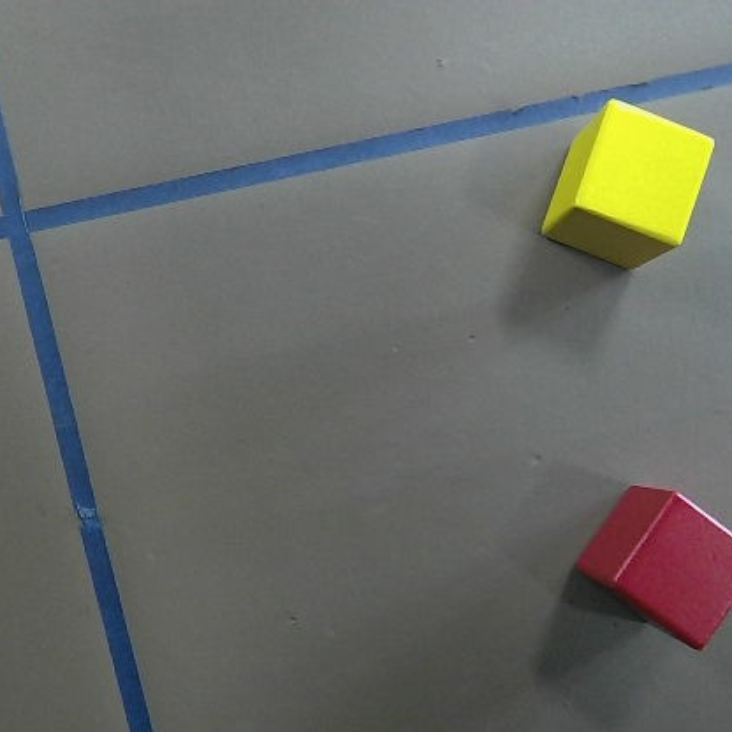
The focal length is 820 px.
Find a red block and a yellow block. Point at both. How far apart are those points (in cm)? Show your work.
Red block: at (660, 549), depth ≈ 34.0 cm
Yellow block: at (625, 197), depth ≈ 34.0 cm
Offset in the image plane ≈ 14.7 cm
Depth offset = 34.0 - 34.0 = 0.0 cm
Total distance = √(offset in the image plane² + depth offset²) = √(14.7² + 0.0²) = 14.7 cm
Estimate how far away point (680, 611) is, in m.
0.340
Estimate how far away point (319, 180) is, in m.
0.378
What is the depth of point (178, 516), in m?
0.370
